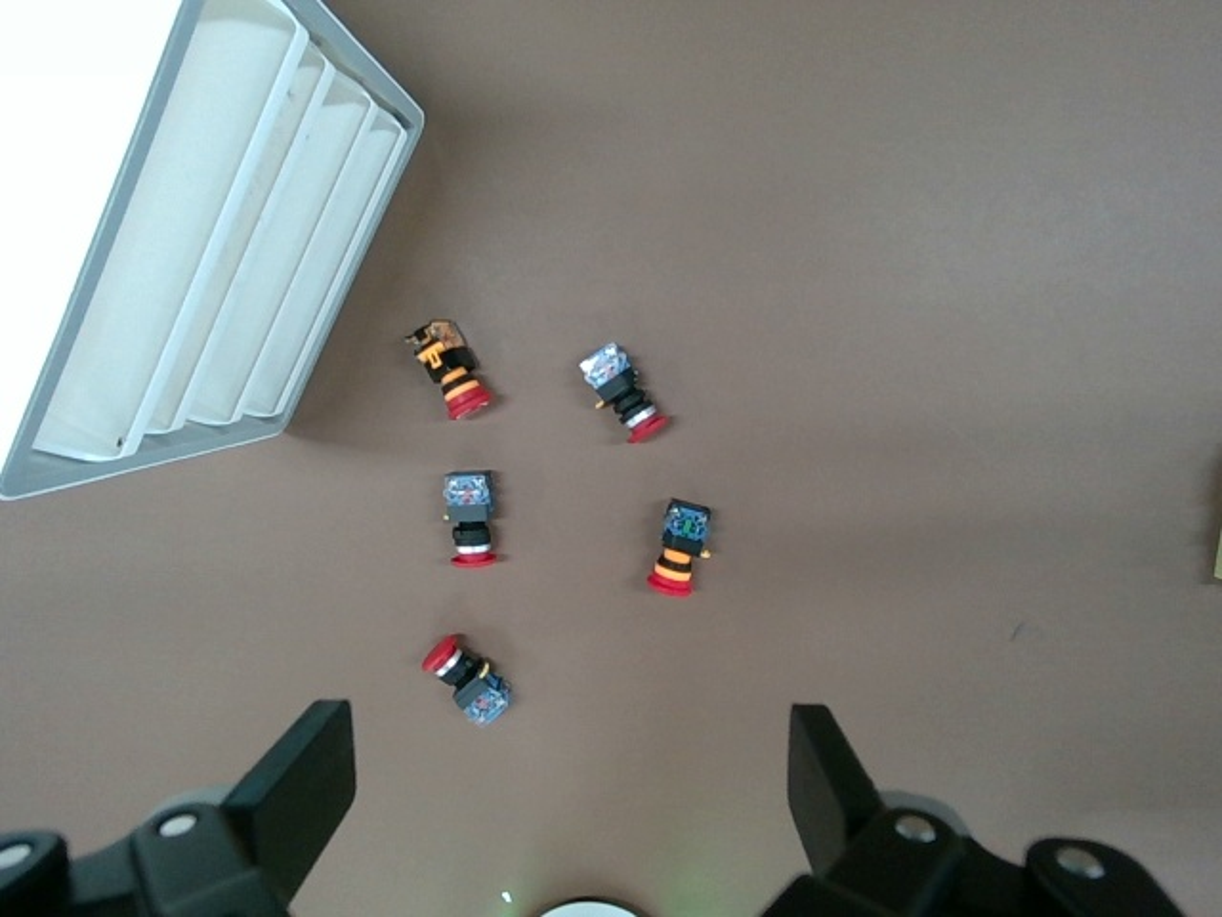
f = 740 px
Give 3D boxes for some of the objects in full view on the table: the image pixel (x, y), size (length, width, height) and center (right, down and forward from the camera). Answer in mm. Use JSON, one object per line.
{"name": "small toy figurine", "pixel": [440, 346], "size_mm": [76, 36, 36], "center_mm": [-127, -73, 599]}
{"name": "small toy figurine", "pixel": [610, 371], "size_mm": [79, 37, 28], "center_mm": [11, -52, 601]}
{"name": "small toy figurine", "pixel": [468, 497], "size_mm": [78, 39, 30], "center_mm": [-115, 50, 621]}
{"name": "small toy figurine", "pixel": [482, 694], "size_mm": [81, 40, 26], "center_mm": [-123, 191, 645]}

